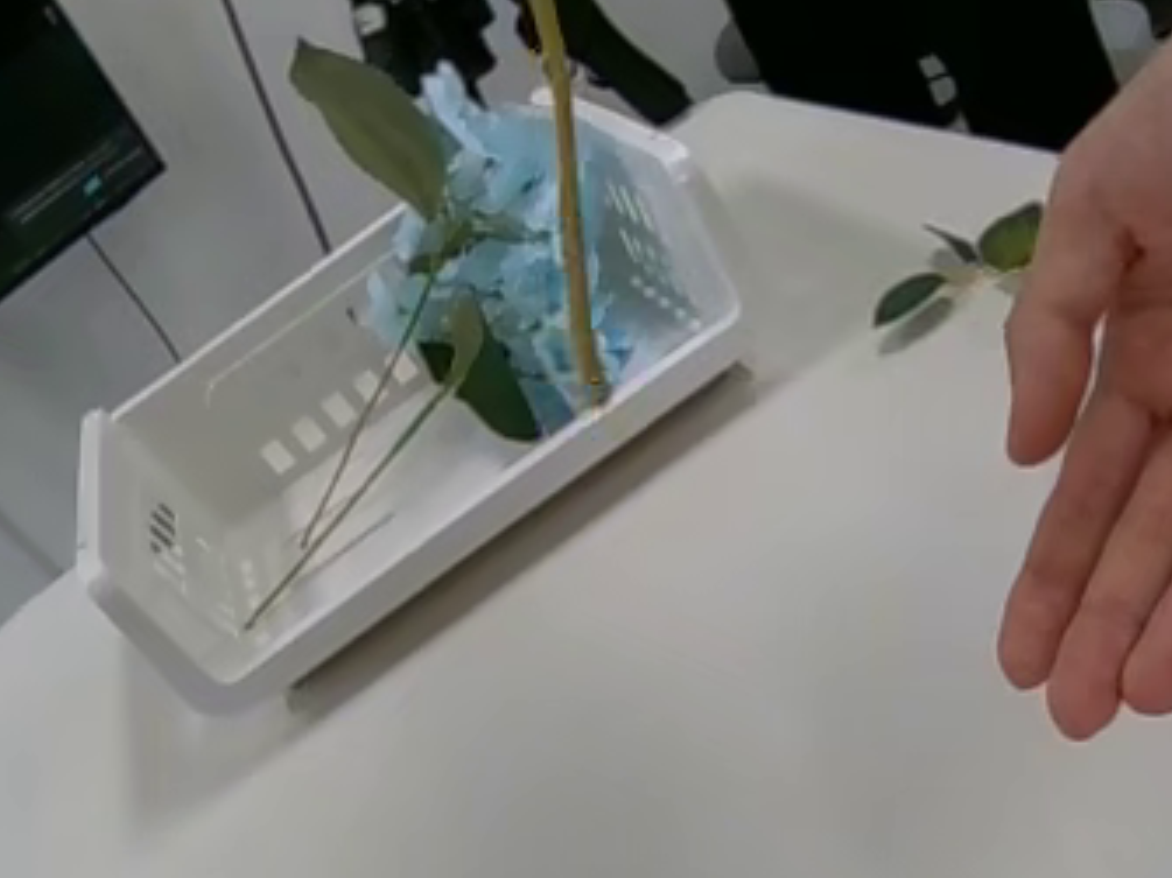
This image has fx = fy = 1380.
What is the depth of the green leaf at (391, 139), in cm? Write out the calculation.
Real size ≈ 10.4 cm
Edges: (297, 45), (443, 191)
Apparent size = √((443 − 297)² + (191 − 45)²) = 206 px
Depth = focal length × real size ÷ apparent size = 1380 × 10.4 ÷ 206 = 69.7 cm
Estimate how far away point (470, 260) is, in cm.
79.7
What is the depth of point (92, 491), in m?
0.76
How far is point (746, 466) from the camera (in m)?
0.67
